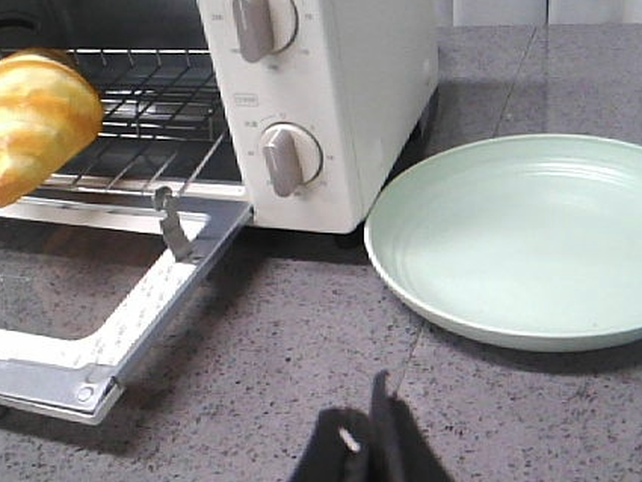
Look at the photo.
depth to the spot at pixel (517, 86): 24.1 inches
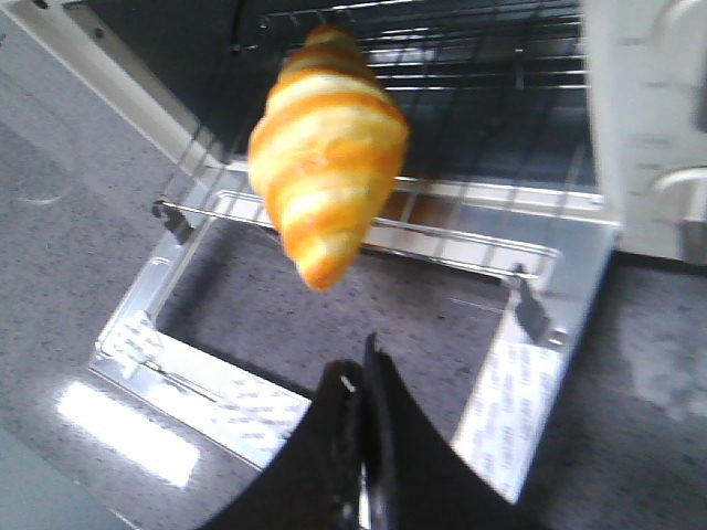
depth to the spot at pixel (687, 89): 6.0 inches
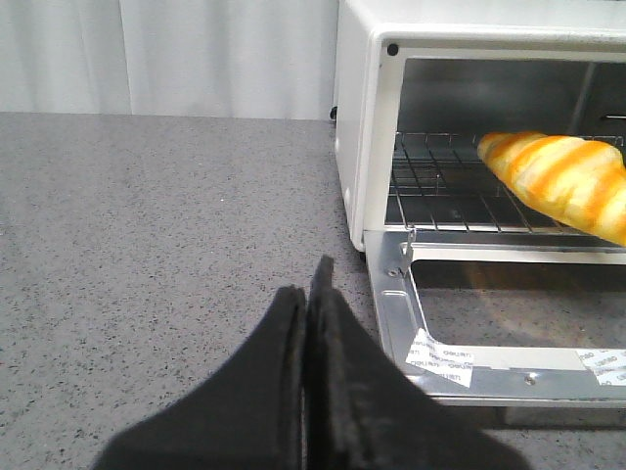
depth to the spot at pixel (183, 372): 12.6 inches
